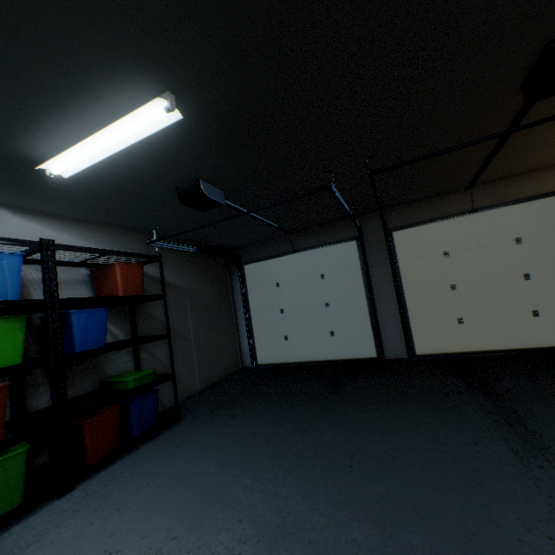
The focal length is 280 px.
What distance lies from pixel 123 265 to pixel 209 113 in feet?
6.30

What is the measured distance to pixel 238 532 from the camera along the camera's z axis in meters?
1.50

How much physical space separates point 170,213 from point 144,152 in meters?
1.35

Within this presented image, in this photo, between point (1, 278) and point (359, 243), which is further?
point (359, 243)

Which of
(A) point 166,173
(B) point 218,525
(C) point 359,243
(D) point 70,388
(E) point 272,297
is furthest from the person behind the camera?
(E) point 272,297

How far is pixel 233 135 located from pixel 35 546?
9.46 ft

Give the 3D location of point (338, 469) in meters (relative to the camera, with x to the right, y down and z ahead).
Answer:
(0.42, 1.32, 1.91)

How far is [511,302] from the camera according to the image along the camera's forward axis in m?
3.96

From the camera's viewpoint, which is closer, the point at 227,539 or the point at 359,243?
the point at 227,539

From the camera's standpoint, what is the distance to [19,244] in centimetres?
212

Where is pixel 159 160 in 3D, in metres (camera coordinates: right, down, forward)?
(-0.95, -0.95, 2.25)

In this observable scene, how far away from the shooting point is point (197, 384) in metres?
4.41

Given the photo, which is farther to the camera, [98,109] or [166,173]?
[166,173]

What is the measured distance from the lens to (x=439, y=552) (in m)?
1.22

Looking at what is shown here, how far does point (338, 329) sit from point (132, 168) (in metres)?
3.94

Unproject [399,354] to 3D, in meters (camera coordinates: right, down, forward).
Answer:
(2.00, 1.26, 4.55)

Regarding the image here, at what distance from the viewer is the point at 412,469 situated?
5.88 ft

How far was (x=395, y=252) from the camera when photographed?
459 cm

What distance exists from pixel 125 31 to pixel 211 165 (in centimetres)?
122

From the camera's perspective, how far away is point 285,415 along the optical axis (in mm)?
2945

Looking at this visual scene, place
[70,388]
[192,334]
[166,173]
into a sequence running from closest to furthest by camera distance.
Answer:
1. [166,173]
2. [70,388]
3. [192,334]

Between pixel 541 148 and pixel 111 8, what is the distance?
4.22 m

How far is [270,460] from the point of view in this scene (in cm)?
215
